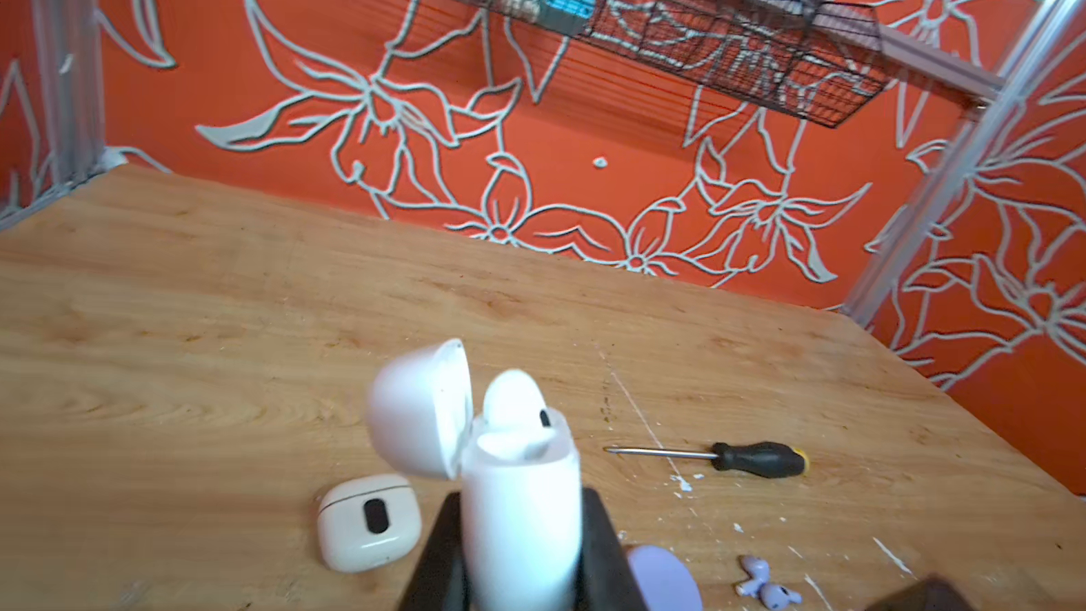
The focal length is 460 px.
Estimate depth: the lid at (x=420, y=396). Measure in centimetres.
8.2
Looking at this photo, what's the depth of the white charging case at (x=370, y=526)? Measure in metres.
0.247
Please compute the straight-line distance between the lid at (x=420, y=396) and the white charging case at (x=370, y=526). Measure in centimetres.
20.9
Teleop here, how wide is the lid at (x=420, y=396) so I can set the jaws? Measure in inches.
0.8
